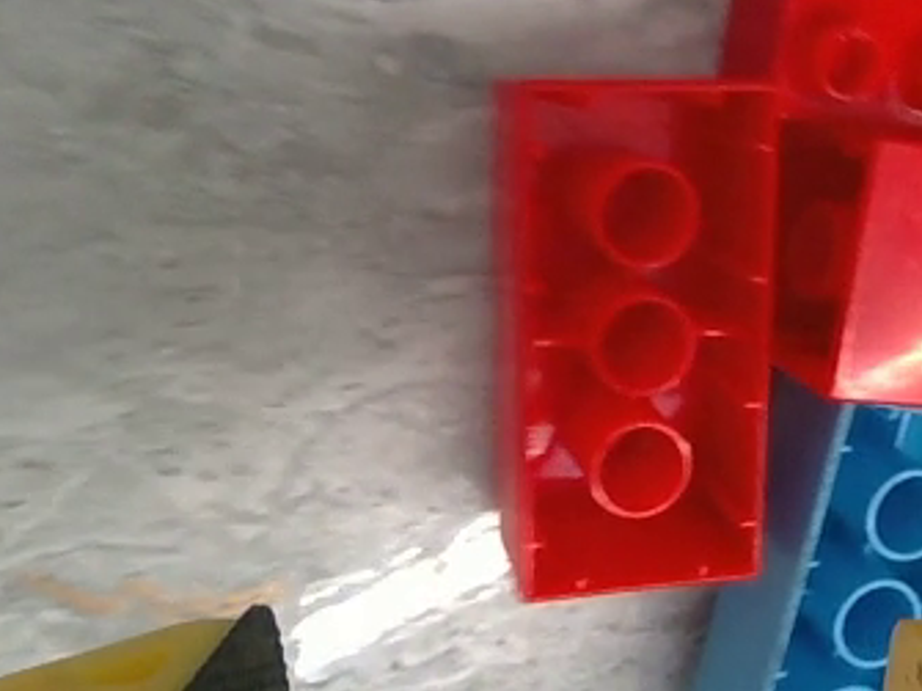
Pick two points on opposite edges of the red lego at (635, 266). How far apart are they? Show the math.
True span ≈ 6.3 cm
Endpoints: (635, 81), (635, 587)
Apparent span = 587 - 81 = 506 px
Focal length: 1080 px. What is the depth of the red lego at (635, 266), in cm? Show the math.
Depth = focal length * true span / apparent span = 1080 * 6.3 / 506 = 13.4 cm
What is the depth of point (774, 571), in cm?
14.6
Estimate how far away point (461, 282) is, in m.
0.147
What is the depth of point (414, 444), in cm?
15.0
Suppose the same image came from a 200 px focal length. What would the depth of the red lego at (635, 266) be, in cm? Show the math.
Depth = focal length * true span / apparent span = 200 * 6.3 / 506 = 2.5 cm
